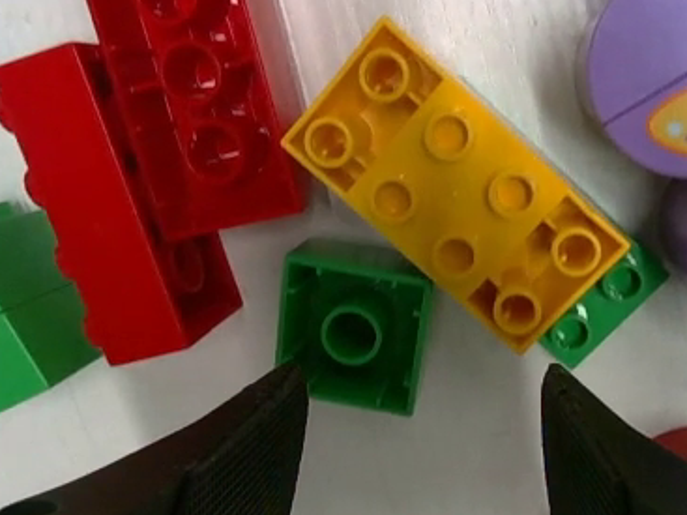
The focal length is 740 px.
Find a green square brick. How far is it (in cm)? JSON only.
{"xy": [352, 324], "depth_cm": 16.3}
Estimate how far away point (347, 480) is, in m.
0.19
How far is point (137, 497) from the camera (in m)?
0.08
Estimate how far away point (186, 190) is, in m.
0.15
